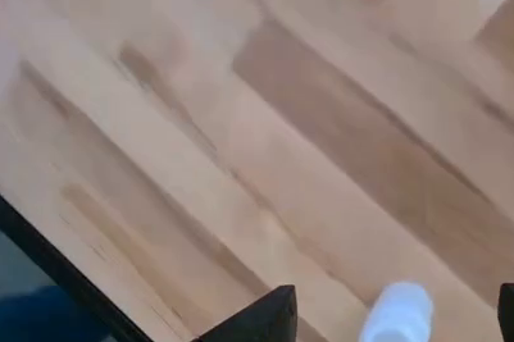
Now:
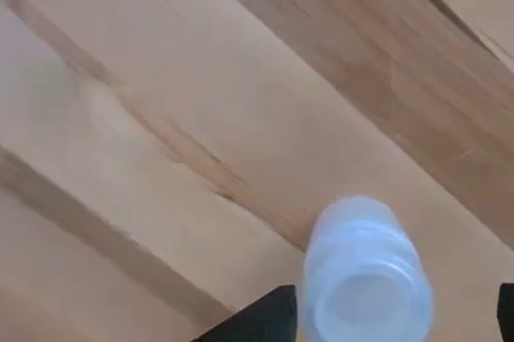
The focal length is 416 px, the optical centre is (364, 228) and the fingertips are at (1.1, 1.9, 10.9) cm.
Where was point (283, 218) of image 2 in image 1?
[362, 290]
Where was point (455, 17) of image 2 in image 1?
[466, 181]
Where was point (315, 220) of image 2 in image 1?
[380, 293]
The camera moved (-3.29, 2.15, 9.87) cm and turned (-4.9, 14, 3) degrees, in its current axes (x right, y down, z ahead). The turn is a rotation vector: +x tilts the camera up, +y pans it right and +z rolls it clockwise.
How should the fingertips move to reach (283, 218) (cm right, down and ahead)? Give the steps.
In image 1: (362, 290)
Lens distortion: small
Corrected for the turn = (362, 290) rotated by (4.9, -14, -3) degrees = (261, 258)
Disparity in y = 258 - 218 = 40 px
Pixels from centre = 258 - 228 = 30 px
Depth = (focal length × move down - pixels from centre × move ahead) / disparity = (416 × 2.15 - 30 × 9.87) / 40 = (894.4 - 296.1) / 40 = 598.3 / 40 = 15.0 cm
Right of the camera = (x - centre x) × depth / focal length = (283 - 364) × 15.0 / 416 = -2.9 cm
Down from the camera = (y - centre y) × depth / focal length = (218 - 228) × 15.0 / 416 = -0.4 cm
Offset = (right, down, depth) - fingertips = (-2.9, -0.4, 15.0) - (1.1, 1.9, 10.9) = (-4.0, -2.3, 4.1) cm
Between the fingers? no
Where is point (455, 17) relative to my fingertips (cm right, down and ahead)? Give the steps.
In image 1: (466, 181)
Lens distortion: small
Corrected for the turn = (466, 181) rotated by (4.9, -14, -3) degrees = (360, 144)
Disparity in y = 144 - 17 = 127 px
Pixels from centre = 144 - 228 = -84 px
Depth = (focal length × move down - pixels from centre × move ahead) / disparity = (416 × 2.15 - (-84) × 9.87) / 127 = (894.4 - (-829.08)) / 127 = 1723.48 / 127 = 13.6 cm
Right of the camera = (x - centre x) × depth / focal length = (455 - 364) × 13.6 / 416 = 3.0 cm
Down from the camera = (y - centre y) × depth / focal length = (17 - 228) × 13.6 / 416 = -6.9 cm
Offset = (right, down, depth) - fingertips = (3.0, -6.9, 13.6) - (1.1, 1.9, 10.9) = (1.9, -8.8, 2.7) cm
Between the fingers? no
